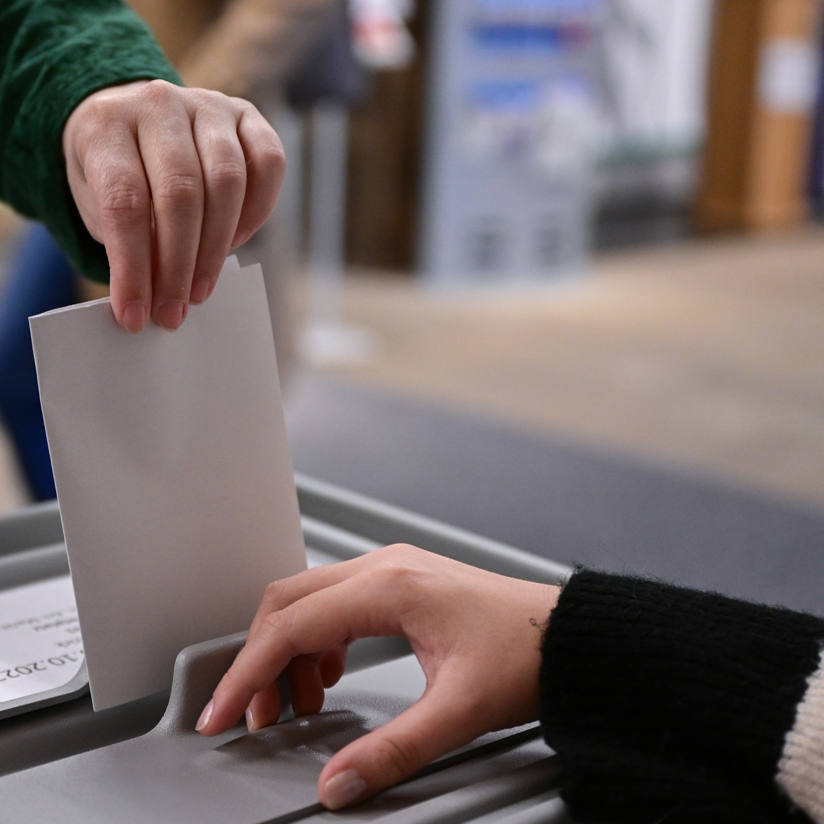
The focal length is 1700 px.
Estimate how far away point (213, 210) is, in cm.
81.0
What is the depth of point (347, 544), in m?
0.996
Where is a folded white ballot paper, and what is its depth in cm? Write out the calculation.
Location: (168, 475)
Opposite edges: (158, 690), (230, 258)
Apparent size = sqrt((230 - 158)^2 + (690 - 258)^2) = 438 px
True size ≈ 20.0 cm
Depth = focal length * true size / apparent size = 1700 * 20.0 / 438 = 77.6 cm
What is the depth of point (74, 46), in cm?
97.7
